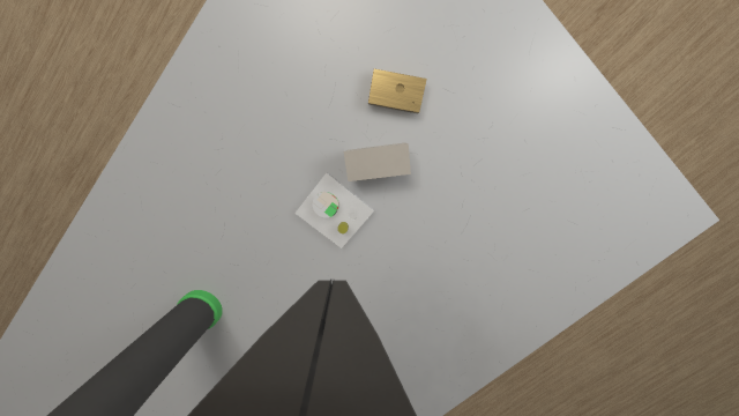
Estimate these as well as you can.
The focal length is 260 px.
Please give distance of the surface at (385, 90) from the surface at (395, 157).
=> About 11 centimeters.
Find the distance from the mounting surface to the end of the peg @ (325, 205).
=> About 1 centimeter.
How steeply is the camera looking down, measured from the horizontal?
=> About 74 deg.
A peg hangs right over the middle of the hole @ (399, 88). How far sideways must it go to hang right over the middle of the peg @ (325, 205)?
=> About 24 centimeters.
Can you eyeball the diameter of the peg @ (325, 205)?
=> About 5 centimeters.
